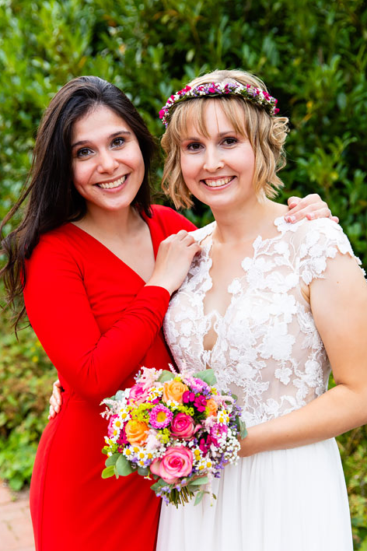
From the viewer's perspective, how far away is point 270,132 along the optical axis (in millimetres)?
2374

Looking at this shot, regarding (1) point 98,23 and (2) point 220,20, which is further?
(1) point 98,23

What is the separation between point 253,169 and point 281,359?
2.36ft

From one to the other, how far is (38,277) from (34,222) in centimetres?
25

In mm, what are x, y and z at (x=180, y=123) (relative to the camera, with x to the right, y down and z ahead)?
(-13, -579, 2370)

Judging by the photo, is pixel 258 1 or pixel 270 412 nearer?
pixel 270 412

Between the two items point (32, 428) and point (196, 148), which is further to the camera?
point (32, 428)

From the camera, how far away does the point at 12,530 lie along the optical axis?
438 cm

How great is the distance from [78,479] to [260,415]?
0.76m

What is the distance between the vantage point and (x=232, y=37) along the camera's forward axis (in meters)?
4.40

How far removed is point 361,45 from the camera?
413 cm

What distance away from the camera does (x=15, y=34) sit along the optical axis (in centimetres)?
542

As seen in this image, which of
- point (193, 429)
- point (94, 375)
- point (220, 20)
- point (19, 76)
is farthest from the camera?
point (19, 76)

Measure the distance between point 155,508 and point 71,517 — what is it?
330mm

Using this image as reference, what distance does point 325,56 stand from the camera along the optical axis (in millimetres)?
4237

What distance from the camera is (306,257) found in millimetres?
2132

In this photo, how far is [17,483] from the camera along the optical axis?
4855 mm

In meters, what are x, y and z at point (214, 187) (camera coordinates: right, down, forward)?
(0.12, -0.33, 2.34)

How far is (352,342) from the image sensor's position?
2.04 metres

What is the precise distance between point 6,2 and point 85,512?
541cm

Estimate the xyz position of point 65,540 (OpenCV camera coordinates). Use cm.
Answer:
(-46, 103, 240)

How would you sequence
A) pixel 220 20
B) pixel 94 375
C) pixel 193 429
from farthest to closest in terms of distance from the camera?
1. pixel 220 20
2. pixel 94 375
3. pixel 193 429

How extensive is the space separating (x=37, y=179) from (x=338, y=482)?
162 cm
